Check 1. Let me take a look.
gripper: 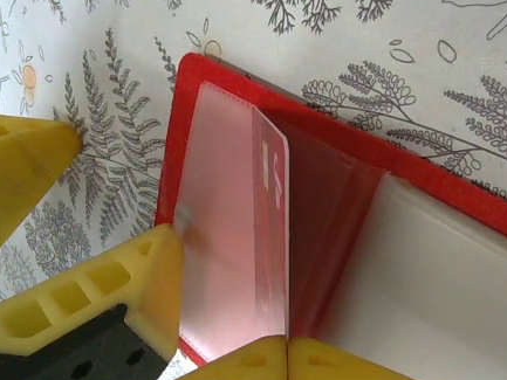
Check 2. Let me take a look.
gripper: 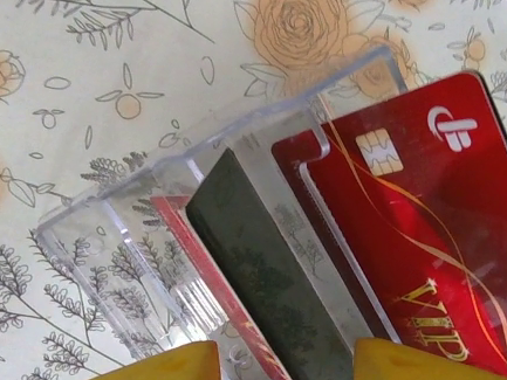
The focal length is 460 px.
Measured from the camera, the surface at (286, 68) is nineteen centimetres away.
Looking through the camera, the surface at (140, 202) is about eighteen centimetres away.
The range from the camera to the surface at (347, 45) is twenty centimetres.
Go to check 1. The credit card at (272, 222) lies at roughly thirteen centimetres from the camera.
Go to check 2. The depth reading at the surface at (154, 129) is eighteen centimetres.
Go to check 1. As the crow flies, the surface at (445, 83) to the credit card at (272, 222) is six centimetres.
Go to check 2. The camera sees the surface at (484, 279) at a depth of nine centimetres.
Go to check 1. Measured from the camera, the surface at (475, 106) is nine centimetres away.
